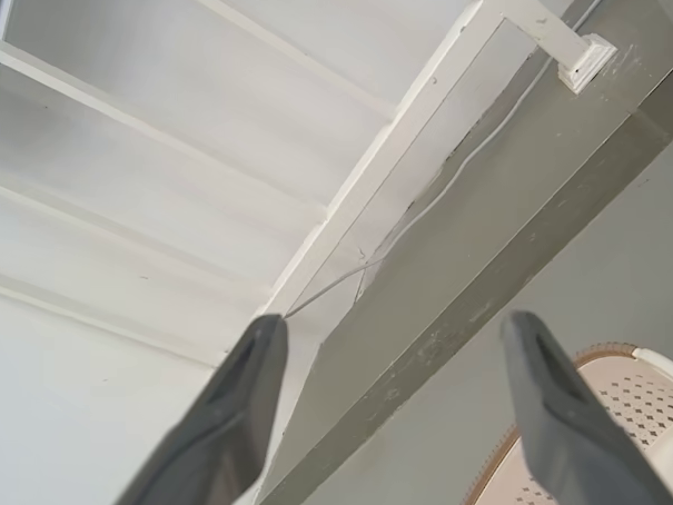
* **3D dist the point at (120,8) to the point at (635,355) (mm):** 927
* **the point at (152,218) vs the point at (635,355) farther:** point at (152,218)
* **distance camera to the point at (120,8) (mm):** 939
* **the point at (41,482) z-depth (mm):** 982
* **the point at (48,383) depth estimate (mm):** 994
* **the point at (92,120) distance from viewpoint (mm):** 1047
